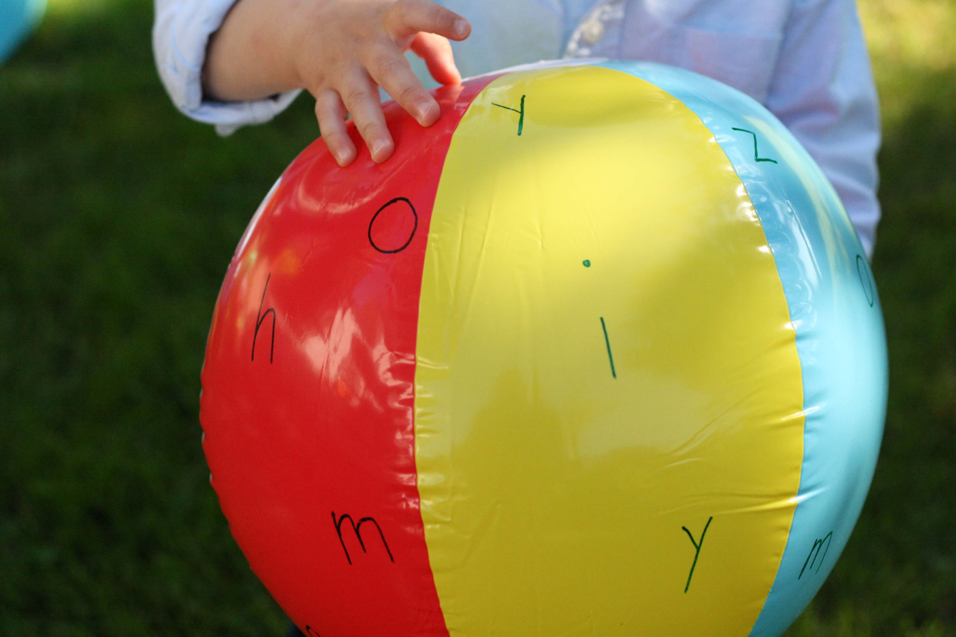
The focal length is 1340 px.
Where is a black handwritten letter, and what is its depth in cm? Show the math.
Location: (262, 318)
Edges: (269, 361), (270, 273)
Size in pixels = sqrt((270 - 269)^2 + (361 - 273)^2) = 88 px
Physical size ≈ 3.7 cm
Depth = focal length * physical size / size in pixels = 1340 * 3.7 / 88 = 56.3 cm
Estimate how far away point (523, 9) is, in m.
0.734
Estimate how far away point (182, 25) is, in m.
0.704
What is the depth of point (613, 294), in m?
0.519
